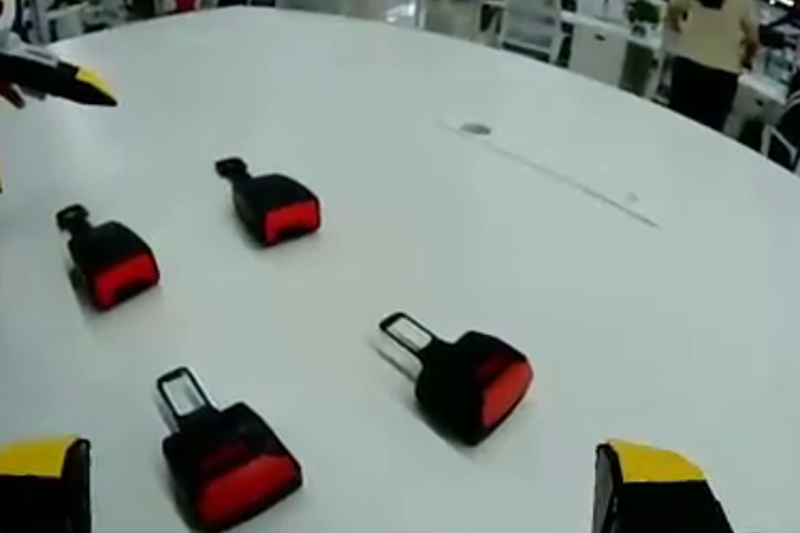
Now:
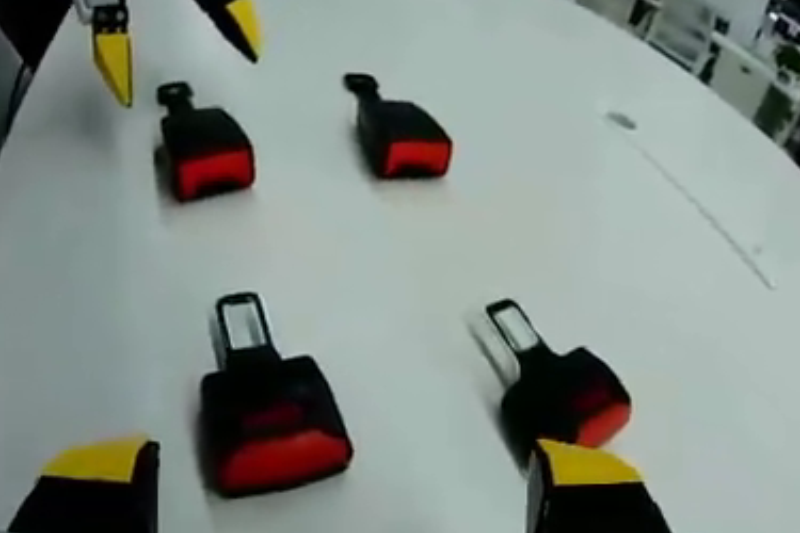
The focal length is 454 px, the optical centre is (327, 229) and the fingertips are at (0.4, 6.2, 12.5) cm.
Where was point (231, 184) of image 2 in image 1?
[141, 284]
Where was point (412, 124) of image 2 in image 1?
[282, 192]
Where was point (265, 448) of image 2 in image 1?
[226, 482]
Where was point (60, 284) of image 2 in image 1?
[20, 402]
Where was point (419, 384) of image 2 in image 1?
[340, 402]
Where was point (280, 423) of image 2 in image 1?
[231, 458]
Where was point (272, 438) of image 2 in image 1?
[228, 471]
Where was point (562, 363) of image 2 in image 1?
[456, 348]
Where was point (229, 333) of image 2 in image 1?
[173, 404]
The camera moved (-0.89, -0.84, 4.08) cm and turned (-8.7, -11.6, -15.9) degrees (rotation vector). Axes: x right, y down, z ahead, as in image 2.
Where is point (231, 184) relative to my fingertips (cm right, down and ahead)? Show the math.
In image 1: (141, 284)
Lens distortion: too large to triangulate
Depth ≈ 26.7 cm
Right of the camera ≈ -5.8 cm
Down from the camera ≈ -2.7 cm
Offset = (right, down, depth) − fingertips = (-5.8, -2.7, 26.7) − (0.4, 6.2, 12.5) = (-6.2, -8.9, 14.2) cm
Would the fingertips close on that exact spot? no
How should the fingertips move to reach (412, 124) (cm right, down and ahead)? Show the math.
In image 1: (282, 192)
Lens distortion: too large to triangulate
Depth ≈ 29.6 cm
Right of the camera ≈ 5.7 cm
Down from the camera ≈ -7.0 cm
Offset = (right, down, depth) − fingertips = (5.7, -7.0, 29.6) − (0.4, 6.2, 12.5) = (5.3, -13.2, 17.1) cm
Would the fingertips close on that exact spot? no
